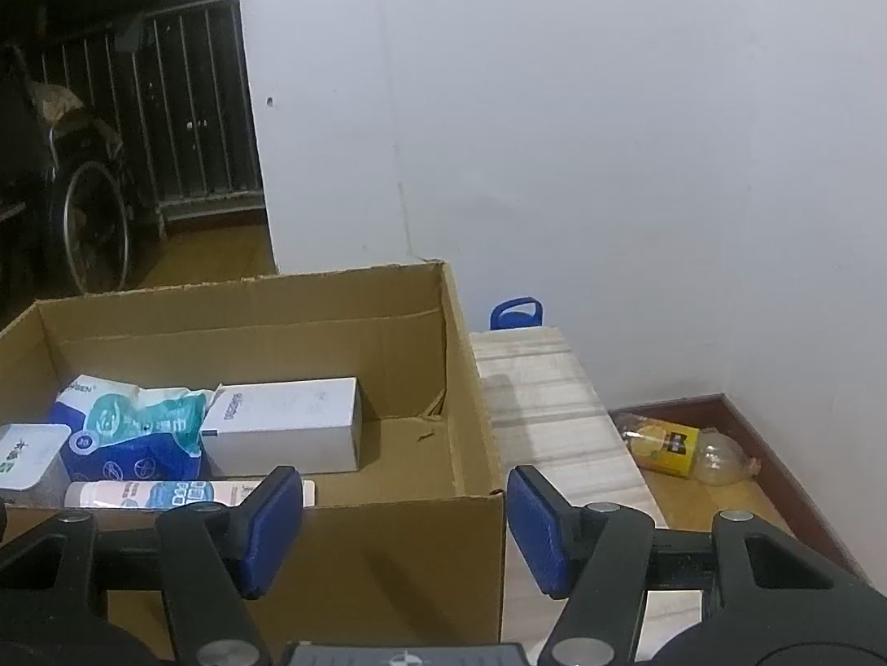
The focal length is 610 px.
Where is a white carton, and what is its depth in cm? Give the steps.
Position in the image: (304, 427)
Opposite edges: (200, 433), (360, 424)
Apparent span = √((360 − 200)² + (433 − 424)²) = 160 px
True span ≈ 9.2 cm
Distance from the camera = focal length × true span ÷ apparent span = 610 × 9.2 ÷ 160 = 35.1 cm
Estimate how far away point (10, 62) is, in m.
1.331
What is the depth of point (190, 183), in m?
2.207
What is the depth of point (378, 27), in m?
0.721
